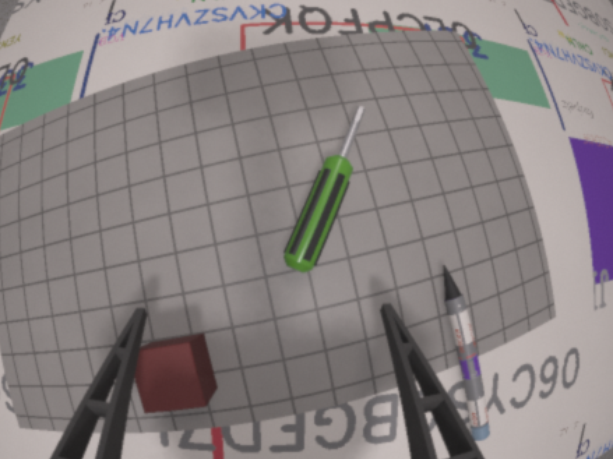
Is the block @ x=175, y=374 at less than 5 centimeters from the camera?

no

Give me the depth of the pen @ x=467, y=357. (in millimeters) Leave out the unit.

149

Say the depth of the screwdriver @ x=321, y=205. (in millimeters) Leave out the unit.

149

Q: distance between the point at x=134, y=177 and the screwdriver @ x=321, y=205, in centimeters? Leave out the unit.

10.1

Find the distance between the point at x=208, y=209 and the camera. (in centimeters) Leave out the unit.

16.0

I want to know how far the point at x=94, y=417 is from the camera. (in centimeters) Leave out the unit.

8.7

